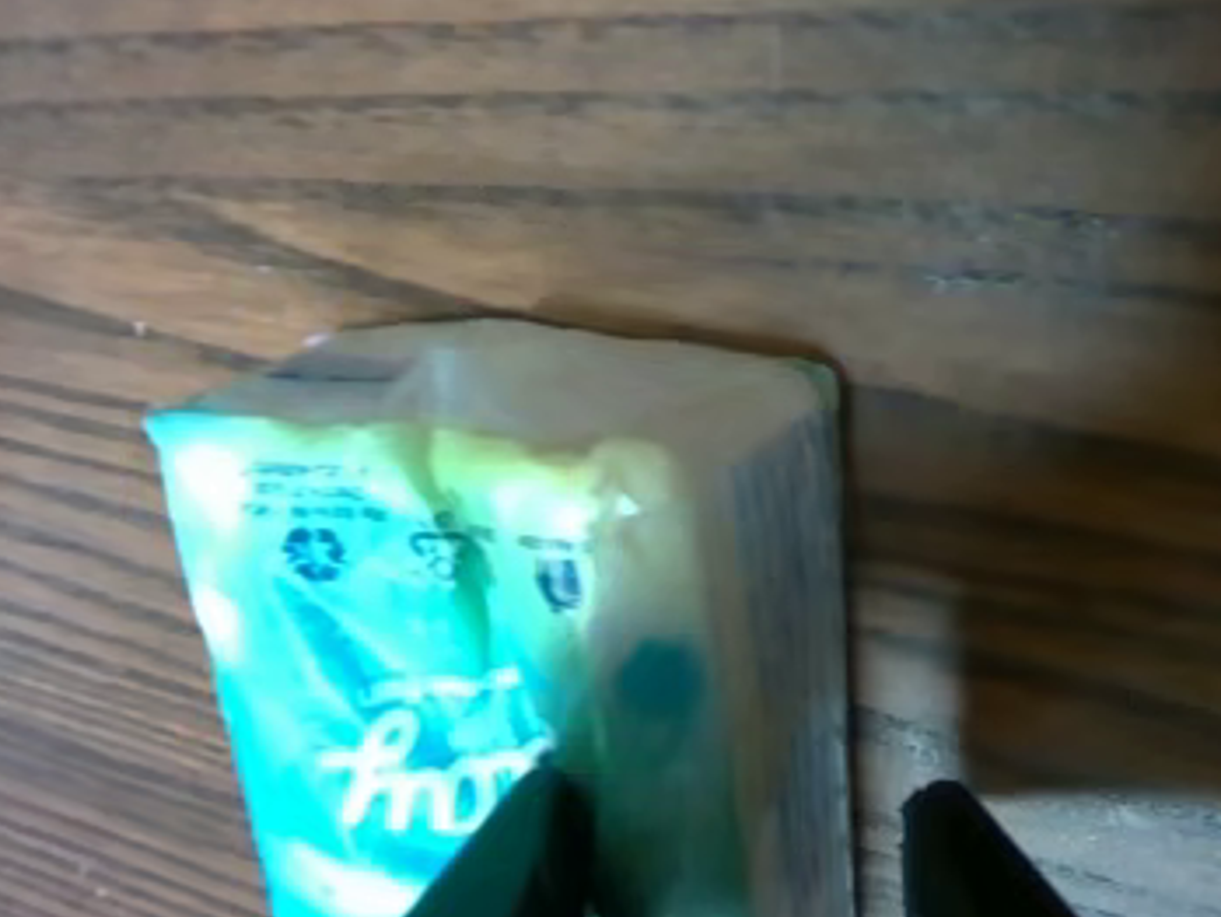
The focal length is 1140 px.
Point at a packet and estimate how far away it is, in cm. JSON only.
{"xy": [505, 509], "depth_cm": 8.1}
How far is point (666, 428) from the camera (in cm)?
8.3
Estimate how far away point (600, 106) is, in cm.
9.4
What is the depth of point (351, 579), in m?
0.09
